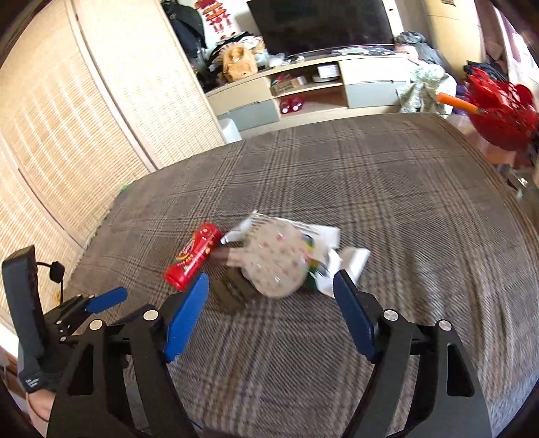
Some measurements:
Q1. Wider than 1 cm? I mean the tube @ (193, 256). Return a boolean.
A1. True

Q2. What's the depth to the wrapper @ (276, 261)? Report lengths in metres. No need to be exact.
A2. 0.18 m

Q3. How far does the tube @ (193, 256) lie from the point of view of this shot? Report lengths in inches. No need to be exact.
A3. 9 in

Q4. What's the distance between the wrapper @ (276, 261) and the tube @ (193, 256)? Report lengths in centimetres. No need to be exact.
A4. 11 cm

